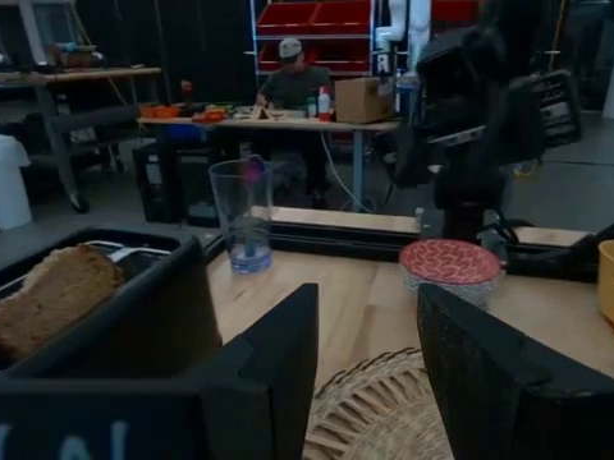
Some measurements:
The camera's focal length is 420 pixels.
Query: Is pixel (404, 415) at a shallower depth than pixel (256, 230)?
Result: Yes.
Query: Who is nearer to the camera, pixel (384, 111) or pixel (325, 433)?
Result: Pixel (325, 433).
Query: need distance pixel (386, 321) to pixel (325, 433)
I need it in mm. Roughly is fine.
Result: 171 millimetres.
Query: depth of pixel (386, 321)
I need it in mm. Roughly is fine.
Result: 469 millimetres.
